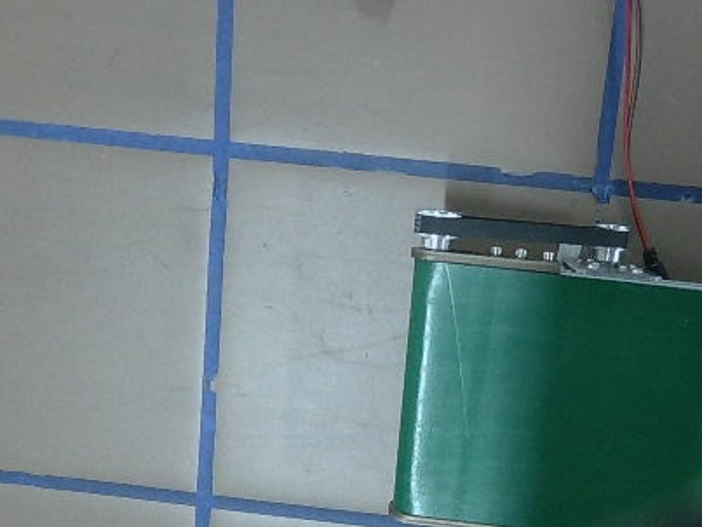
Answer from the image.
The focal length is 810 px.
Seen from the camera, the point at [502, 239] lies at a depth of 45 cm.
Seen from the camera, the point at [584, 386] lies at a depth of 44 cm.
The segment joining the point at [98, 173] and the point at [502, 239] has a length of 27 cm.
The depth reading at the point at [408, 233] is 52 cm.
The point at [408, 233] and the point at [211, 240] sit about 13 cm from each other.
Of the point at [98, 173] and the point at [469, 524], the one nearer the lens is the point at [469, 524].
